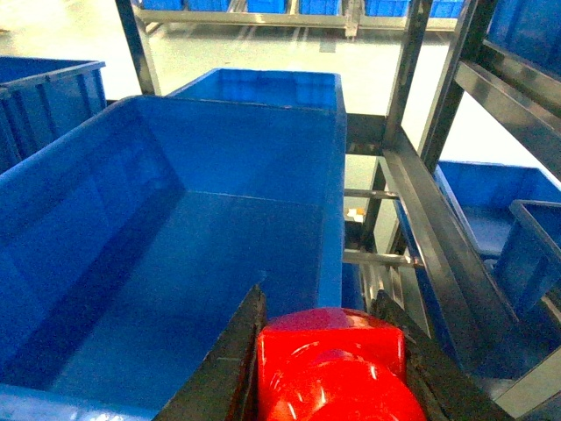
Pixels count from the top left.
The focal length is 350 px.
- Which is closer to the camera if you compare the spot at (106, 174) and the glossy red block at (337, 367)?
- The closer one is the glossy red block at (337, 367).
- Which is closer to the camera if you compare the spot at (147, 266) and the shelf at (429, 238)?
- The closer one is the spot at (147, 266).
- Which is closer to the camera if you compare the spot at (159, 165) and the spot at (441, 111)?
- The closer one is the spot at (159, 165).
